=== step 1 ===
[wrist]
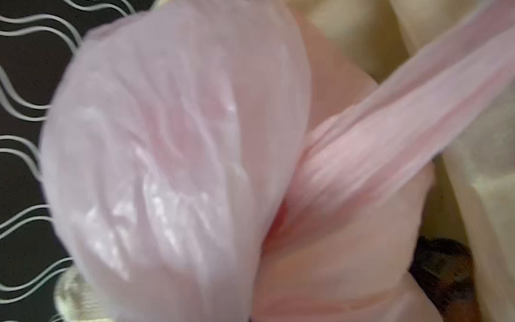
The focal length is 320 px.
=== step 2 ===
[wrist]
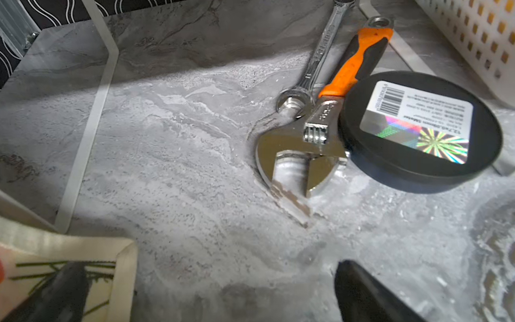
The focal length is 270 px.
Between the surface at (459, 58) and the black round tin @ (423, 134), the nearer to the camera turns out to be the black round tin @ (423, 134).
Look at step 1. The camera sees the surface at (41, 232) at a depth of 22.8 centimetres.
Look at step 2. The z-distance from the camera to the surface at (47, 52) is 28.9 centimetres.
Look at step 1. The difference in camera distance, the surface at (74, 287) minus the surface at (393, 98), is 9.5 centimetres.
